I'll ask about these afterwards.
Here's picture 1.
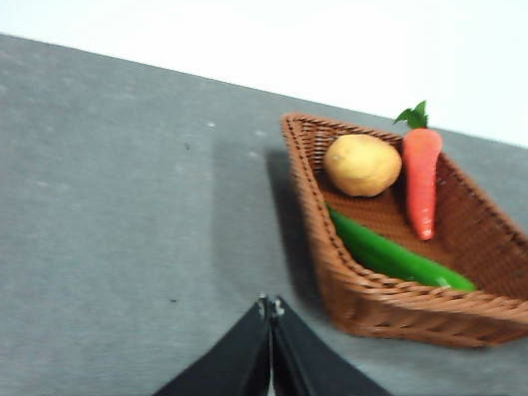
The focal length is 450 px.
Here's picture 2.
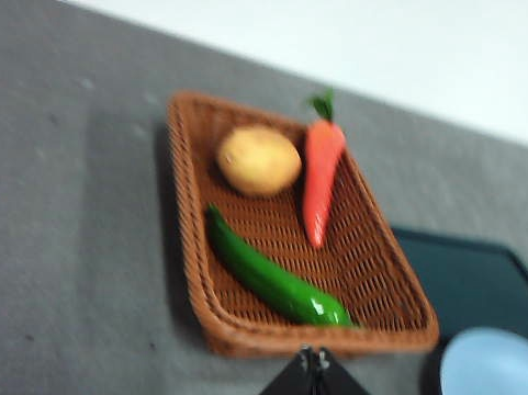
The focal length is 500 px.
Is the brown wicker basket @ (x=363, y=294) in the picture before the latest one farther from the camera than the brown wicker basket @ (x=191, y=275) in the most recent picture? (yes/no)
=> No
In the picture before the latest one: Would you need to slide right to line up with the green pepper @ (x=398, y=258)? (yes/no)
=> Yes
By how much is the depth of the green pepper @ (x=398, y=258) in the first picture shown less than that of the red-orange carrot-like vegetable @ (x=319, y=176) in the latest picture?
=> 150 millimetres
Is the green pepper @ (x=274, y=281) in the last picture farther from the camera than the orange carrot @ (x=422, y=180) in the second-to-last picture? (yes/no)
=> No
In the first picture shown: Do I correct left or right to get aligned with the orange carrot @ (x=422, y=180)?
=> Right
